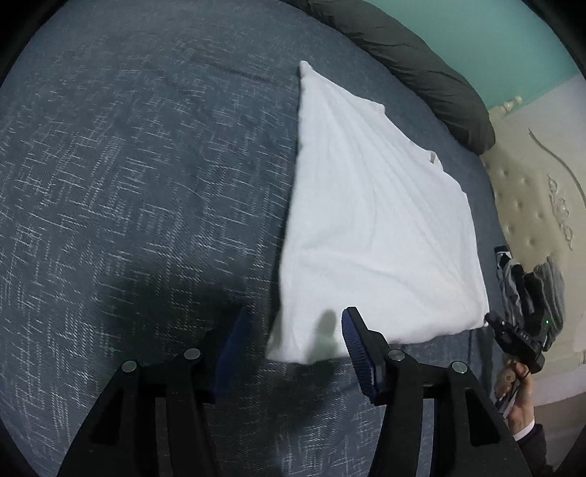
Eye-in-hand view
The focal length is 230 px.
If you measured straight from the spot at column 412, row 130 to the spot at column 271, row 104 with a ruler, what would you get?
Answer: 38.8 cm.
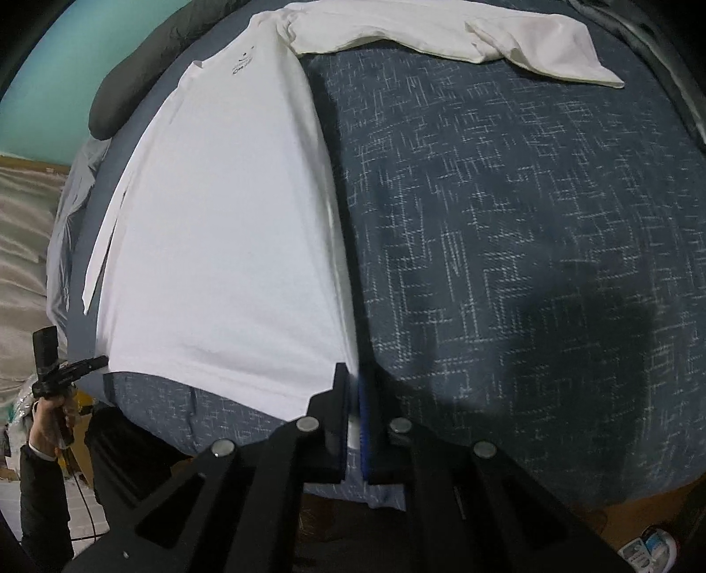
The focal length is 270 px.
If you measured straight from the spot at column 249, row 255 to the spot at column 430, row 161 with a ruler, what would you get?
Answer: 11.1 cm.
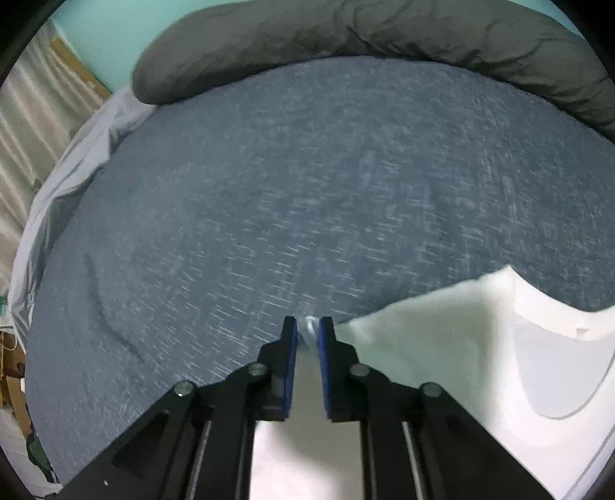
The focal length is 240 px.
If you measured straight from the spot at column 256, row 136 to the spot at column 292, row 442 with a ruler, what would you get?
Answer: 31.3 cm.
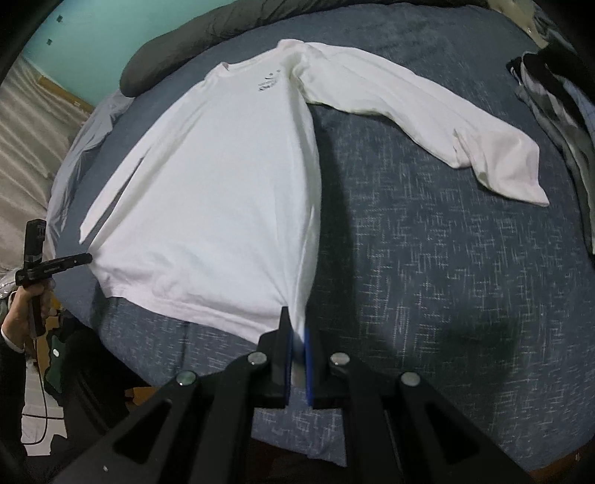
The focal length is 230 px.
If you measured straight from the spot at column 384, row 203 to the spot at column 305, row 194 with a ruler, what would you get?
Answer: 8.2 cm.
